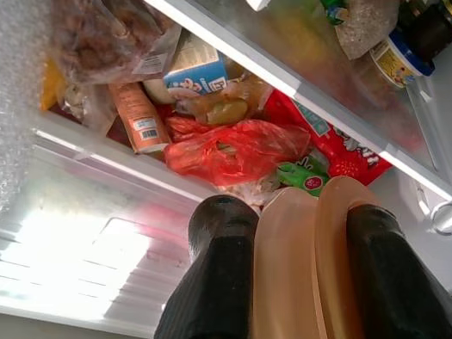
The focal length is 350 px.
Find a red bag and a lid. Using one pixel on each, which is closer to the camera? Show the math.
Red bag: at (241, 152), depth ≈ 44.6 cm
Lid: at (423, 66), depth ≈ 53.2 cm
Compare the depths: 44.6 < 53.2
Closer: red bag
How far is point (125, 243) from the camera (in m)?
0.575
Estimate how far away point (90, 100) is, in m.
0.376
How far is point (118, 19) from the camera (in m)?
0.311
